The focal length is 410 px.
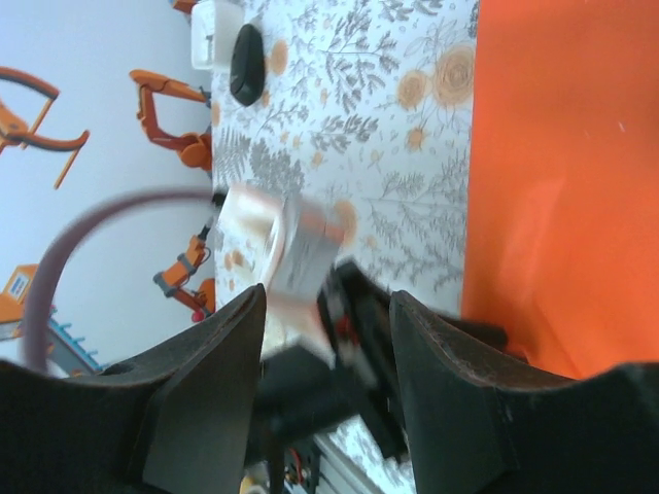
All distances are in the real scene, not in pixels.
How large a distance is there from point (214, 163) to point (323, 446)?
46.2cm

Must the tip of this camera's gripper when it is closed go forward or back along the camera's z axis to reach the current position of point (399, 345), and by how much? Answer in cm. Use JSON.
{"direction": "back", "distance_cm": 1.9}

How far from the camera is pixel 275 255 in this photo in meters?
0.176

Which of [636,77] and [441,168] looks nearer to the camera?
[636,77]

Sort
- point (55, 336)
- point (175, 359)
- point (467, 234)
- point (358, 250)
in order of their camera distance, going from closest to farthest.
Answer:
1. point (175, 359)
2. point (467, 234)
3. point (358, 250)
4. point (55, 336)

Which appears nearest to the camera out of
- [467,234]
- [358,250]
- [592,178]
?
[592,178]

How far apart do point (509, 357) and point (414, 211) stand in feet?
0.811

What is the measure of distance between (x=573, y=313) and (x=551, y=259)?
3.3 centimetres

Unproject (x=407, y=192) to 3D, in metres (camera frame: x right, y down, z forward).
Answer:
(0.062, -0.043, 0.331)

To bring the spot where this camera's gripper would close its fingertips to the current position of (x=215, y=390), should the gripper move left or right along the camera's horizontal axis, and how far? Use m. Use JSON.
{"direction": "left", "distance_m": 0.023}

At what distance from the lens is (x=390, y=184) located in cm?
34.5

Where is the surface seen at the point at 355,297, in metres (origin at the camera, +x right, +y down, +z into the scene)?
(0.013, 0.029, 0.223)

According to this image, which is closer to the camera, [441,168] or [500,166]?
[500,166]

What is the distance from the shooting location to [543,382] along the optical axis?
0.065 meters

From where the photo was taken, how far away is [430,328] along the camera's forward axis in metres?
0.103

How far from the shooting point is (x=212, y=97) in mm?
653

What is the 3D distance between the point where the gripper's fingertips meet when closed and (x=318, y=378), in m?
0.087

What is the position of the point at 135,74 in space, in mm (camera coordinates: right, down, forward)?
(-319, -278, 654)

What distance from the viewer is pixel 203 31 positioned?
566 millimetres

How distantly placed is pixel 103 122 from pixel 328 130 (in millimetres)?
437

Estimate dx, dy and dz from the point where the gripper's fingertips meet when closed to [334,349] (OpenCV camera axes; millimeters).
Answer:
(3, 32, 49)

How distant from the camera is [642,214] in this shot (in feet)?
0.662

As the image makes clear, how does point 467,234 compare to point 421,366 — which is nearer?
point 421,366

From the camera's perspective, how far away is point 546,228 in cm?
24.2

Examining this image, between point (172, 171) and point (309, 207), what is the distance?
607 millimetres

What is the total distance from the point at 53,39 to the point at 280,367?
0.637 metres

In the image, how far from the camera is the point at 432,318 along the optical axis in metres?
0.111
